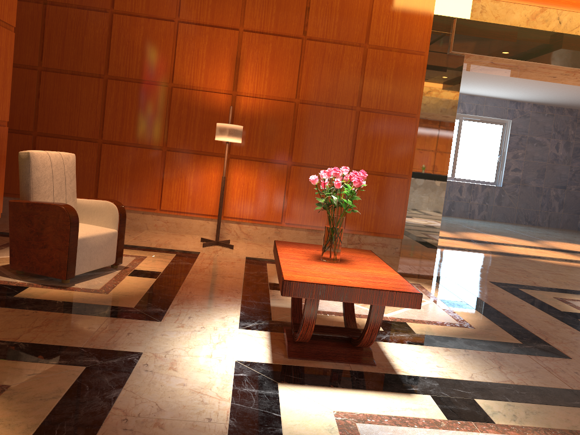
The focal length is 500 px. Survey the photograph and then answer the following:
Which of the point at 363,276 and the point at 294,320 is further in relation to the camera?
the point at 294,320

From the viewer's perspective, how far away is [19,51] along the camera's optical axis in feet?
20.2

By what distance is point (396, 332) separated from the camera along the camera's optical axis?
3.57 meters

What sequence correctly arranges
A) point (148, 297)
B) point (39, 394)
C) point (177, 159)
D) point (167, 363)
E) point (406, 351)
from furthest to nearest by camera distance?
point (177, 159), point (148, 297), point (406, 351), point (167, 363), point (39, 394)

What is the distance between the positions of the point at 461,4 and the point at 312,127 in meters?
2.50

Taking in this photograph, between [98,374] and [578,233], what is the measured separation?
14467 mm

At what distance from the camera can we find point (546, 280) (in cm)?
623

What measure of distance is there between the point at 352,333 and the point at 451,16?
496 centimetres

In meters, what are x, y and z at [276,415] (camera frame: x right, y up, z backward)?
(-0.06, -0.97, -2.24)

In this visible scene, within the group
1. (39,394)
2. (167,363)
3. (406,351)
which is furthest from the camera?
(406,351)

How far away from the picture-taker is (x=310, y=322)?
2.73 metres

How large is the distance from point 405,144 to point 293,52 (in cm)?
187

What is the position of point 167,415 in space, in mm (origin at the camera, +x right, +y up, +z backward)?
(-519, -927, -2133)

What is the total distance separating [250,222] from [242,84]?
1763 mm

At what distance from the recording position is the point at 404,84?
6492 mm

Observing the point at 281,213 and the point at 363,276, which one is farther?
the point at 281,213

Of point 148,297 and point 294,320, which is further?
point 148,297

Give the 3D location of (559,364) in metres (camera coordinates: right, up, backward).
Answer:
(1.78, -1.10, -3.31)

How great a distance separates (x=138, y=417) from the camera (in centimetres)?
209

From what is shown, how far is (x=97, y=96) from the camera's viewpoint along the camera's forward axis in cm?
625

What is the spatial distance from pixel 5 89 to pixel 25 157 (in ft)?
2.50

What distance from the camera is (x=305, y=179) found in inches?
257

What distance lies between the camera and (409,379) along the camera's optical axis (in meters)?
2.80
